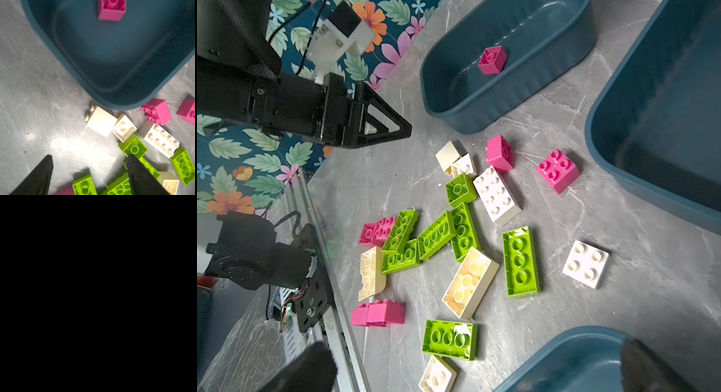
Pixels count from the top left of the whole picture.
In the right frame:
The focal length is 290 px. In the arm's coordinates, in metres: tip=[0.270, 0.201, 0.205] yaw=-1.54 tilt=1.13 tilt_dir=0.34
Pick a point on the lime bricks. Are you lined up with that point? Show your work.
Lime bricks: pixel (435, 234)
Spot straight below the gripper: (597, 375)
Offset right in the picture ≈ -0.163 m
Offset up in the picture ≈ 0.148 m
Picture right, in the arm's axes = (cos(yaw), sin(yaw)) = (cos(-1.54), sin(-1.54)) = (0.031, -1.000)
Picture up, in the arm's axes = (-sin(yaw), cos(yaw)) = (1.000, 0.031)
Move = offset right × picture right + offset up × picture up = -0.163 × (0.031, -1.000) + 0.148 × (1.000, 0.031) = (0.143, 0.168) m
Goal = tip + move = (0.270, 0.201) + (0.143, 0.168) = (0.413, 0.369) m
Distance to move = √(0.143² + 0.168²) = 0.221 m
Lined up (within 0.02 m)? 0.221 ≥ 0.02, so no
